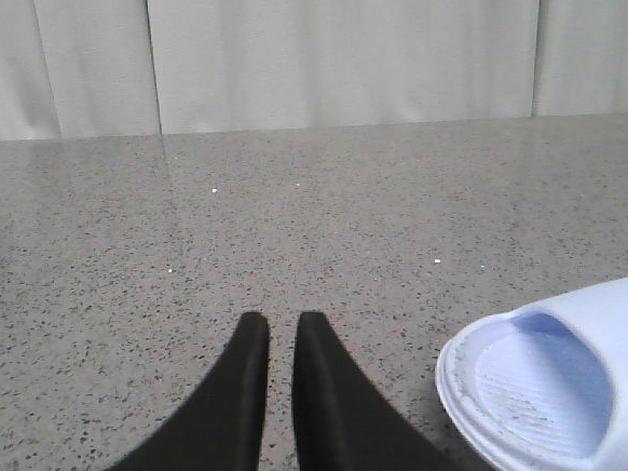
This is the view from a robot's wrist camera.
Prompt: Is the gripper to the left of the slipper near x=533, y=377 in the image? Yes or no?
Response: Yes

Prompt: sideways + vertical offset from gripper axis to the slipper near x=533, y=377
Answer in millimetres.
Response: 96 millimetres to the right and 63 millimetres down

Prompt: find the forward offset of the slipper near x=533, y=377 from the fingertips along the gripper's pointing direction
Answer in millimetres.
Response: Around 68 millimetres

